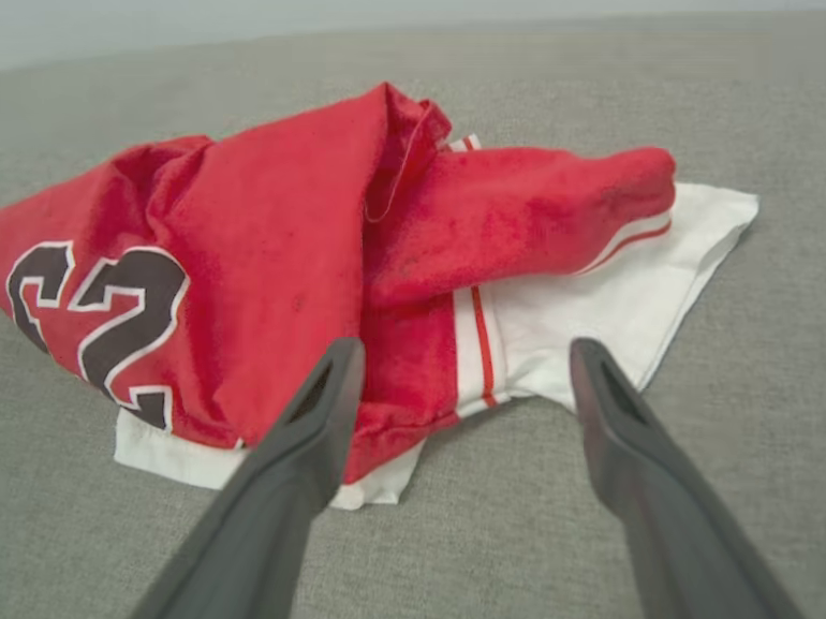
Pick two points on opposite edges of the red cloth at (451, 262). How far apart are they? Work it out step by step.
True span ≈ 23.7 cm
Edges: (57, 361), (668, 208)
Span in pixels = sqrt((668 - 57)^2 + (361 - 208)^2) = 630 px
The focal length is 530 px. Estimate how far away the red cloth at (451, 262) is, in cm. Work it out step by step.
Distance from the camera = focal length * true span / span in pixels = 530 * 23.7 / 630 = 19.9 cm
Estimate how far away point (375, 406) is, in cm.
17.5
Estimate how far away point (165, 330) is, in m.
0.191
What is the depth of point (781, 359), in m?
0.196
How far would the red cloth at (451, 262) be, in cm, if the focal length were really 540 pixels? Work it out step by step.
Distance from the camera = focal length * true span / span in pixels = 540 * 23.7 / 630 = 20.3 cm
